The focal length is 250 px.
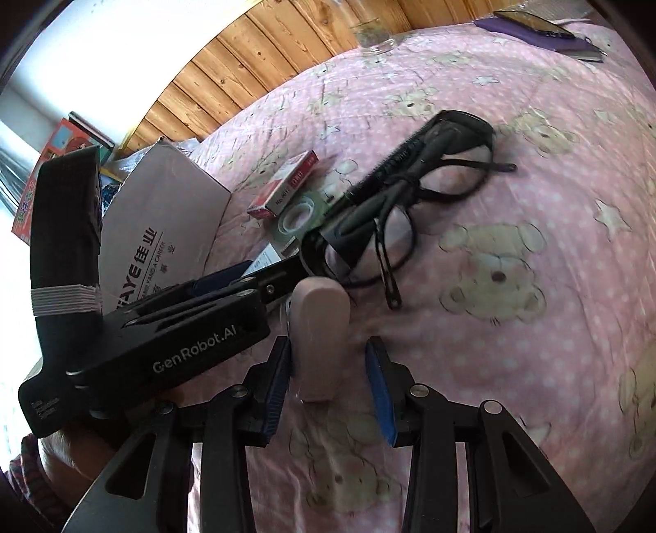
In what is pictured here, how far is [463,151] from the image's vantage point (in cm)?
11.8

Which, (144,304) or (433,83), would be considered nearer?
(144,304)

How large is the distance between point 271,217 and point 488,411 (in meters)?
0.189

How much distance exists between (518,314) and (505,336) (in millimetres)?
12

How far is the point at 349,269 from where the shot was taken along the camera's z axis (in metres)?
0.134

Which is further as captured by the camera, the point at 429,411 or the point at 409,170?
the point at 409,170

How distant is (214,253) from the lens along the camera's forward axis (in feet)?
0.811

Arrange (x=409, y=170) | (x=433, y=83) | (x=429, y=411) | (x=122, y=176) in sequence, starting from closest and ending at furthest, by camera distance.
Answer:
(x=429, y=411), (x=409, y=170), (x=433, y=83), (x=122, y=176)

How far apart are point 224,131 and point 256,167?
0.328m

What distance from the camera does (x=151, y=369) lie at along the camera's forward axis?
63 millimetres

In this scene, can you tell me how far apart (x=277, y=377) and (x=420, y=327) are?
0.070 m

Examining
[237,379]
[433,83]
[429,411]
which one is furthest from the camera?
[433,83]

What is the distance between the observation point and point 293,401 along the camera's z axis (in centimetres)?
13.2

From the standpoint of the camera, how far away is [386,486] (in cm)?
8.6

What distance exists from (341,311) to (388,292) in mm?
32

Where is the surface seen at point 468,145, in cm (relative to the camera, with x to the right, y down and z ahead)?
(8.1, -7.7, 11.5)

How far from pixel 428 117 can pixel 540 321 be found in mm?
177

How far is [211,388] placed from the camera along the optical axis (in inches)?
6.68

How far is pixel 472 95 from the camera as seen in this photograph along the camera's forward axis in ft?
0.506

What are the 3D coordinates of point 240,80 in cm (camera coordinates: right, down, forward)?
(-20.7, -46.9, 43.8)

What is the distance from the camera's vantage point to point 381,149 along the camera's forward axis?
180 millimetres

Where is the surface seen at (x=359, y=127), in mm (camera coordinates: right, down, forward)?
(31, -144, 209)

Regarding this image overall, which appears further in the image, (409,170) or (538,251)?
(409,170)
